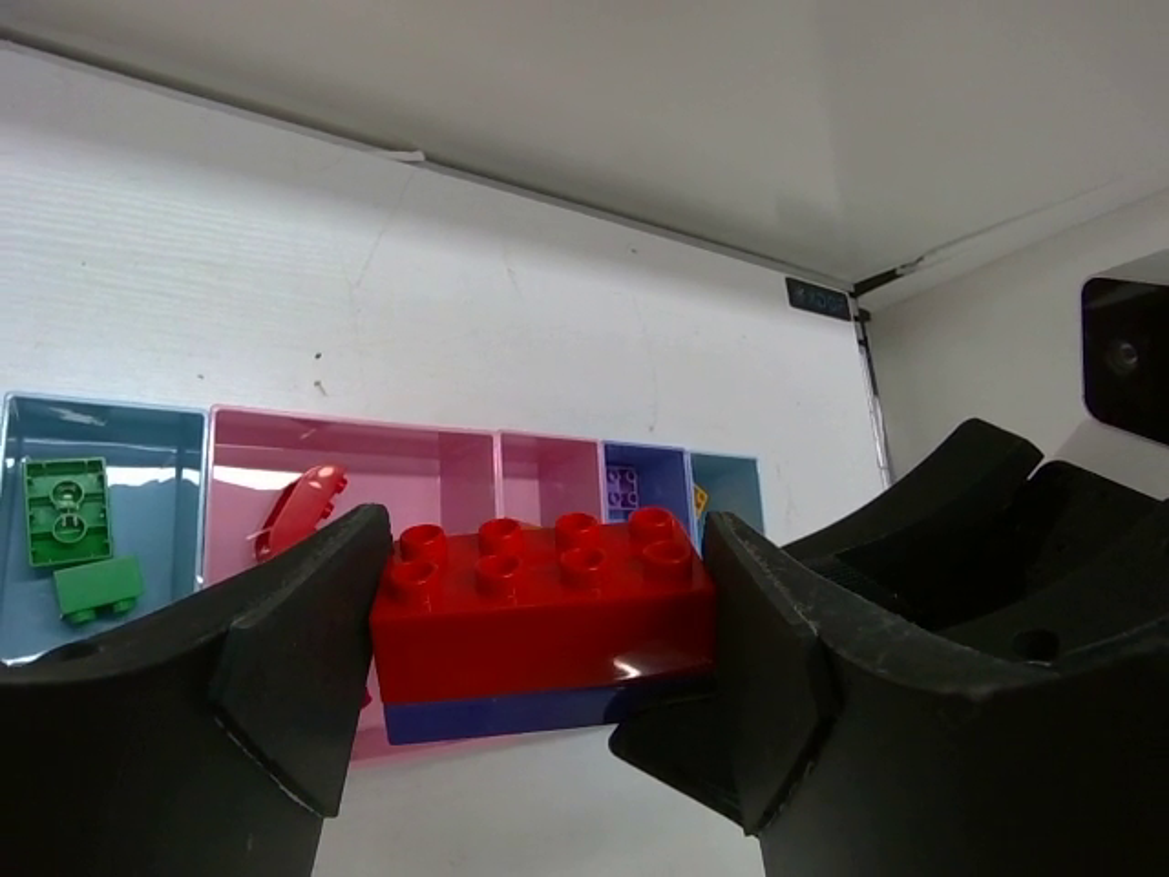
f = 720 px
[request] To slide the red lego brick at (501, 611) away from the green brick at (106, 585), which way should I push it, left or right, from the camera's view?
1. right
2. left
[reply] 1. right
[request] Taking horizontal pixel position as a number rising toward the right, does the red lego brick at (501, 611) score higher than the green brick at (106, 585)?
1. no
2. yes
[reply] 2. yes
